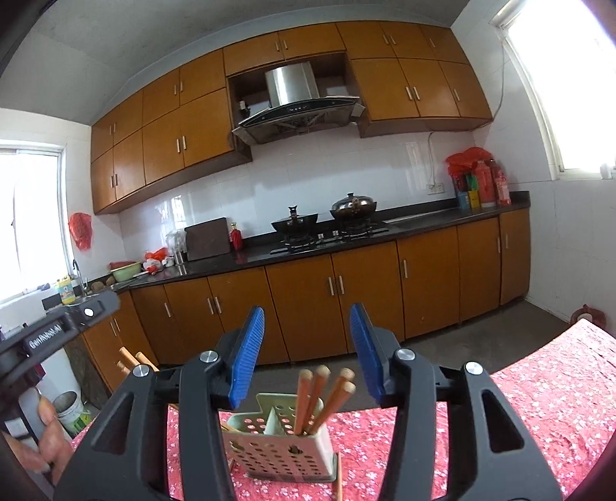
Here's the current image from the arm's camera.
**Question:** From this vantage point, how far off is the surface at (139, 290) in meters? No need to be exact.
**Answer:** Approx. 1.4 metres.

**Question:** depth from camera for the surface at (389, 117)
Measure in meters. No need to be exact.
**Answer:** Approx. 1.3 metres.

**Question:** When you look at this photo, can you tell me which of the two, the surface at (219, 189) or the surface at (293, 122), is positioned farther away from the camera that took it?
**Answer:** The surface at (219, 189).

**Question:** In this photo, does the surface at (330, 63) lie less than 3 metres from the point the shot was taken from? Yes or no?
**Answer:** Yes.

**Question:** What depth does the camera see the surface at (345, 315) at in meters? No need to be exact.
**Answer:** Approx. 1.4 metres.

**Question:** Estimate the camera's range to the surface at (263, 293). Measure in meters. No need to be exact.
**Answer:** Approx. 1.4 metres.

